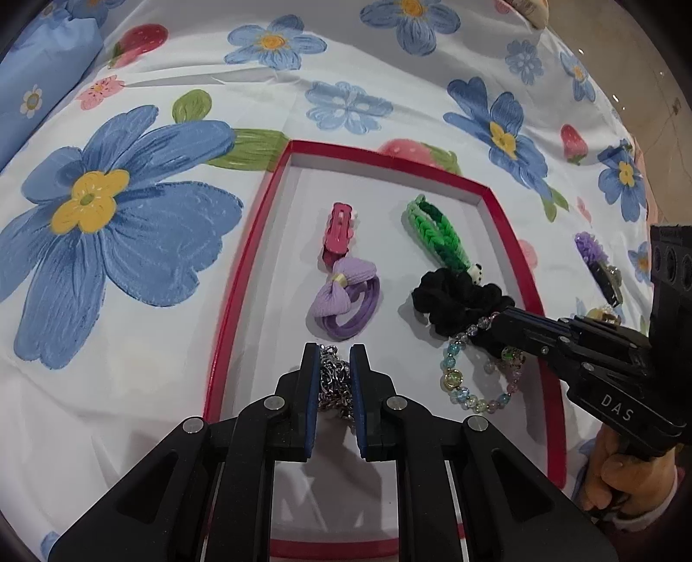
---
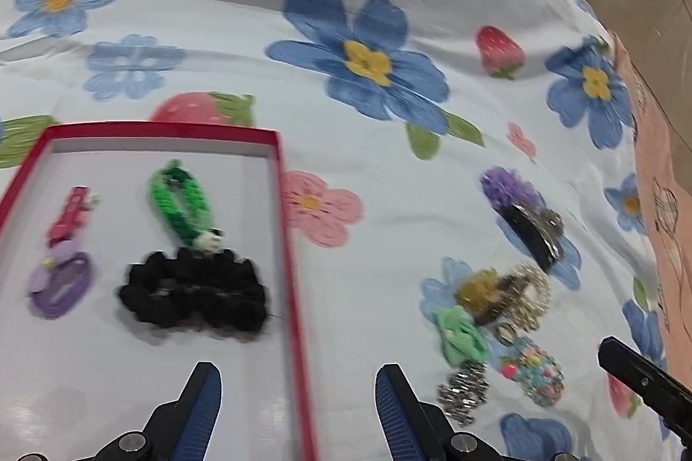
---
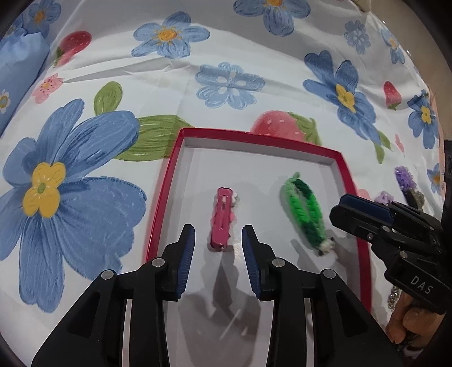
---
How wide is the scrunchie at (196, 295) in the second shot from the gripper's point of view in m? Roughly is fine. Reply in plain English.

The physical width of the scrunchie at (196, 295) in the second shot comes out to 0.05 meters.

